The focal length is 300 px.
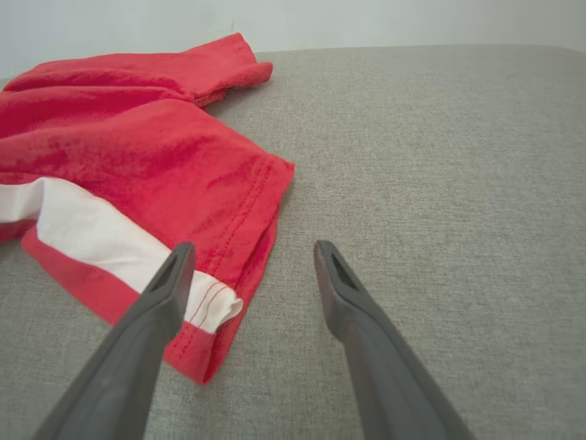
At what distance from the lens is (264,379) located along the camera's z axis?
0.117 m

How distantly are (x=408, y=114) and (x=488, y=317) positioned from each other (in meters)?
0.163

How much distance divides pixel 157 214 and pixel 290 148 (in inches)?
3.98

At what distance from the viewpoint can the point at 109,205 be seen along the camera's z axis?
15.2 cm

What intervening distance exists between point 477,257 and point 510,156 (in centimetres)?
9.1

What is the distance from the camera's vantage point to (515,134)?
219 millimetres

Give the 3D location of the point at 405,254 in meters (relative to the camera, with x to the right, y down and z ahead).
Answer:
(0.057, 0.018, 0.154)

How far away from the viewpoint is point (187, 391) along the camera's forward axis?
4.49 inches

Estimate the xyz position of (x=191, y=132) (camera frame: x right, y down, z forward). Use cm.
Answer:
(-5.8, -5.0, 17.0)

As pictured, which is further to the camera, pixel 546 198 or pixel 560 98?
pixel 560 98

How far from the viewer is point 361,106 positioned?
9.85 inches

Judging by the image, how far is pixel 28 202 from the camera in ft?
0.487

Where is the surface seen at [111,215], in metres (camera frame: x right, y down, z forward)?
(-0.095, -0.003, 0.147)

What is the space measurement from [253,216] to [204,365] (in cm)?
7.7

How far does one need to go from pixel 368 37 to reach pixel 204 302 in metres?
0.592

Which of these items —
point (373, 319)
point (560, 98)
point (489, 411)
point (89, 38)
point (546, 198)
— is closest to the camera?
point (373, 319)

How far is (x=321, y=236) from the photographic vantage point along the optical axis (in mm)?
162

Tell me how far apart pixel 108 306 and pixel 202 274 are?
0.051 metres

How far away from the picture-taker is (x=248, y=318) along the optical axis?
134mm

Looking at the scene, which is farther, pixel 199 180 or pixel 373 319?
pixel 199 180

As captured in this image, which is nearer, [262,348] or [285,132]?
[262,348]

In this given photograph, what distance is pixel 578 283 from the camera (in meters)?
0.141

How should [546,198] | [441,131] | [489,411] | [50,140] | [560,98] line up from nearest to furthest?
[489,411] → [50,140] → [546,198] → [441,131] → [560,98]
